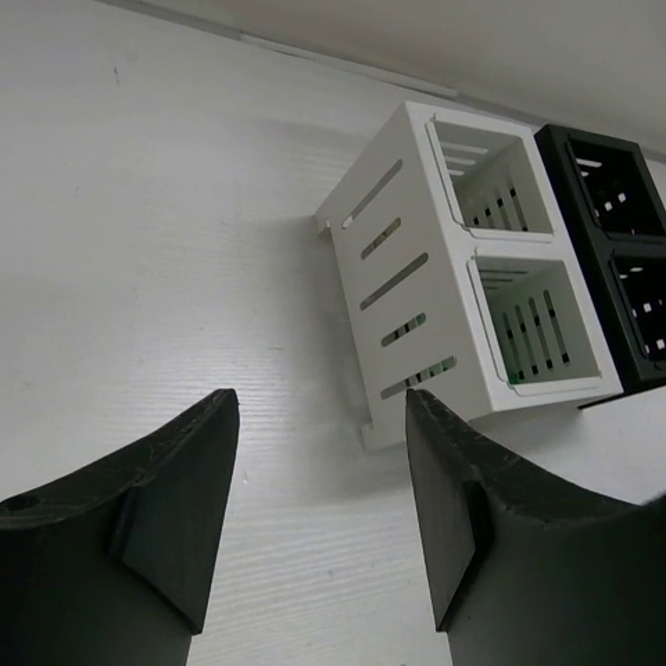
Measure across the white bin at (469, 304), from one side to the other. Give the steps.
Real size ≈ 14.9 cm
Opposite edges: (344, 286), (566, 237)
Apparent size = √((566 - 344)² + (286 - 237)²) = 227 px
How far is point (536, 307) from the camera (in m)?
0.358
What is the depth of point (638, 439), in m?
0.506
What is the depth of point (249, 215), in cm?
39.7
